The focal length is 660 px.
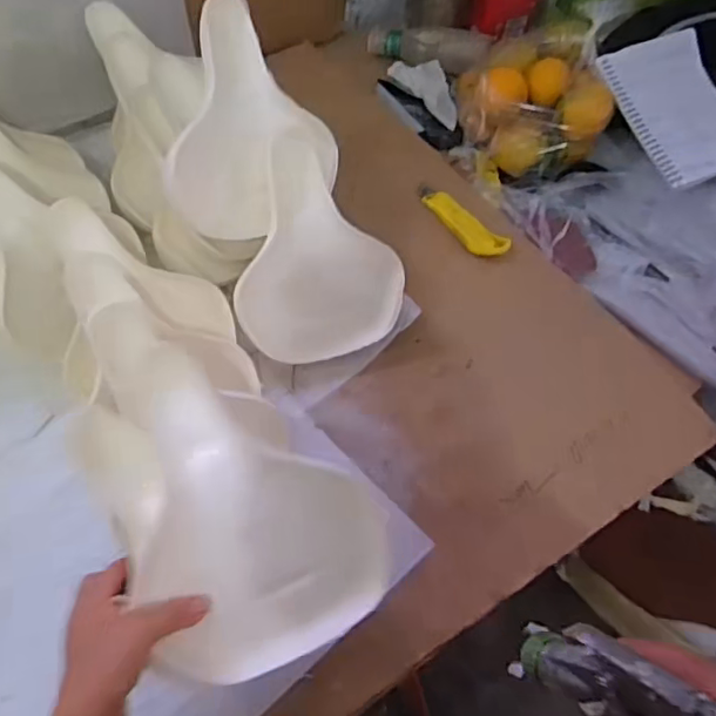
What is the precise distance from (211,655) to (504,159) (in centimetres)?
80.1

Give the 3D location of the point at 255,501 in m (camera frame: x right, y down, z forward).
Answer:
(-0.081, 0.110, 0.494)

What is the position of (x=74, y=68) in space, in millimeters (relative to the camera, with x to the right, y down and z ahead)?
(-401, -406, 881)

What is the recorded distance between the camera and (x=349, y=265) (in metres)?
0.74

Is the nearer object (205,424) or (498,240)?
(205,424)

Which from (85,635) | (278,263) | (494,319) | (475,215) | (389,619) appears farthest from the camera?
(475,215)

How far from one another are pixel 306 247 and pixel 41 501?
399mm

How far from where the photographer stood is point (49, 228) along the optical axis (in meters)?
0.68

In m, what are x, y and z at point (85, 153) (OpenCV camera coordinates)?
(-0.424, -0.316, 0.970)

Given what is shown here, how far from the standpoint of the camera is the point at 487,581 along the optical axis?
678mm

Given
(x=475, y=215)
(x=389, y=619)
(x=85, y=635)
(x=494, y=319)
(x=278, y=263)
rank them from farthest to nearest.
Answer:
(x=475, y=215) > (x=494, y=319) > (x=278, y=263) > (x=389, y=619) > (x=85, y=635)

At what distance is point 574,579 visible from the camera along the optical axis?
4.639 ft

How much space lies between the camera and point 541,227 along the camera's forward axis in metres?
0.94

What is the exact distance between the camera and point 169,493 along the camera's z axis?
1.567 feet

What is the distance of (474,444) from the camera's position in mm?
739

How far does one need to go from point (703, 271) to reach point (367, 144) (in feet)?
1.57

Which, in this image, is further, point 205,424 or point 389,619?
point 389,619

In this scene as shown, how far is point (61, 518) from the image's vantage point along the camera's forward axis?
663 mm

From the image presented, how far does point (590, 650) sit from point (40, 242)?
25.07 inches

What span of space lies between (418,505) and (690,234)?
537 mm

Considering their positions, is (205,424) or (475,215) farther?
(475,215)

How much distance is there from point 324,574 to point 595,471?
15.11 inches

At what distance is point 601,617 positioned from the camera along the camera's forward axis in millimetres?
1375
